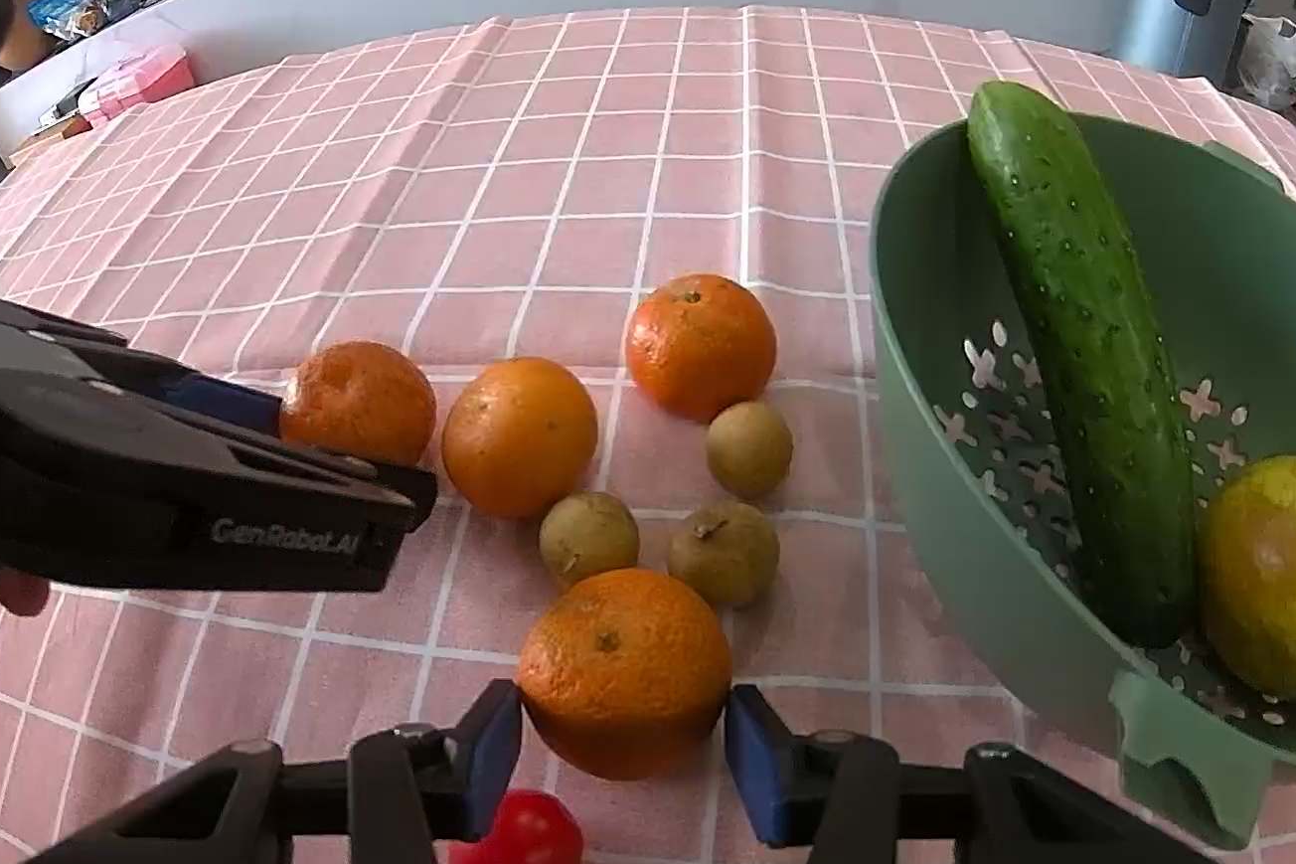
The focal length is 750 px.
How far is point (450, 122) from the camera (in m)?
0.346
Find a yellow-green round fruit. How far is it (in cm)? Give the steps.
Pixel: (589, 533)
Edge pixels: (539, 551), (634, 520)
Size in pixels = sqrt((634 - 539)^2 + (551 - 520)^2) = 100 px
Physical size: about 2.5 cm
Depth = focal length * physical size / size in pixels = 750 * 2.5 / 100 = 18.8 cm
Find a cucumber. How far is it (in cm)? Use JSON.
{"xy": [1064, 237], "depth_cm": 14.8}
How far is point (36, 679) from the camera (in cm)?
19.8
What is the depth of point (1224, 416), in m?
0.197
